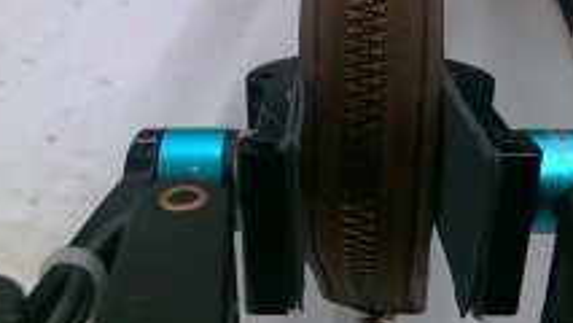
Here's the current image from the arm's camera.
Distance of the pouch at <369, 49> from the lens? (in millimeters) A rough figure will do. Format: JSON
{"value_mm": 90}
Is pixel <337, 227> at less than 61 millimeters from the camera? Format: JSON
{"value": false}
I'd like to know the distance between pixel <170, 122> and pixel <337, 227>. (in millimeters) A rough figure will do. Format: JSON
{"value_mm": 124}
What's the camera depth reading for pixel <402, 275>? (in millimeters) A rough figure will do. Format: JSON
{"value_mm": 103}
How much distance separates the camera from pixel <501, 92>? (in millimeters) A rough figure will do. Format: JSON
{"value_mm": 239}
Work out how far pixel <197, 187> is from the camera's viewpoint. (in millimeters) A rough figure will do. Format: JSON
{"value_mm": 77}
